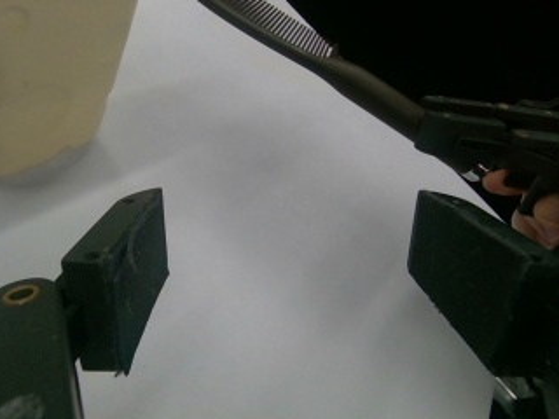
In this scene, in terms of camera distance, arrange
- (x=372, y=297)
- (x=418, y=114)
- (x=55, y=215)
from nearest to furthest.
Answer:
(x=55, y=215) < (x=418, y=114) < (x=372, y=297)

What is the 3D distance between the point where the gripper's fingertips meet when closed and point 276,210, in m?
0.169

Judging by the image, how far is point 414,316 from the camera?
0.985ft

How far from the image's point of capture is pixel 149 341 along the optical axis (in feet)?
0.608

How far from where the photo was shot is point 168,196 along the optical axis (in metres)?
0.236

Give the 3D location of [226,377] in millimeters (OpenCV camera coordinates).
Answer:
(-28, 89, 197)

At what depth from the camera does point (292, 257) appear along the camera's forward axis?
265mm

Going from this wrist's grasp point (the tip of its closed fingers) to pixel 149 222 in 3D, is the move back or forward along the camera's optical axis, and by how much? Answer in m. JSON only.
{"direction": "back", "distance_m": 0.027}

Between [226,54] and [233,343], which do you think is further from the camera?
[226,54]

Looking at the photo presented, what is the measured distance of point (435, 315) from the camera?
0.314 m

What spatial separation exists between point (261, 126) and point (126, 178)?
0.440ft

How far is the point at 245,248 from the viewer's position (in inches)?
9.73

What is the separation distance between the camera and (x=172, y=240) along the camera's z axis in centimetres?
22.2

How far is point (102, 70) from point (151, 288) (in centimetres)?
13.1

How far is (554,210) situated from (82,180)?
0.260 metres

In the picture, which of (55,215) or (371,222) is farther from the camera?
(371,222)

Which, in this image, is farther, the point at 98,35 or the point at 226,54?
the point at 226,54

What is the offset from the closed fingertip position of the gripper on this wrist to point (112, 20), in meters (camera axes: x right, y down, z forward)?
(-0.070, -0.081, 0.039)

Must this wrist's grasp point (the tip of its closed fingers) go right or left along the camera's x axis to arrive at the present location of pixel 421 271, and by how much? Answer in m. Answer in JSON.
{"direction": "right", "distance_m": 0.038}

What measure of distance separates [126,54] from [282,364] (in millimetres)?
247

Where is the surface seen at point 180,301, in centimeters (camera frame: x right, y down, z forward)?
(-5.5, 5.0, 20.5)

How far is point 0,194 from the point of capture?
0.595 feet

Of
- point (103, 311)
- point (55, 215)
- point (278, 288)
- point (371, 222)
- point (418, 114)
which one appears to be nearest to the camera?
point (103, 311)

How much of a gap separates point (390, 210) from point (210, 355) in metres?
0.222

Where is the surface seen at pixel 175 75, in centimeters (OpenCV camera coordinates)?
(-8.4, -10.8, 29.9)

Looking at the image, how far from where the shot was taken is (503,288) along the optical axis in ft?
0.255

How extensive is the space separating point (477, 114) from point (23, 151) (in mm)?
246
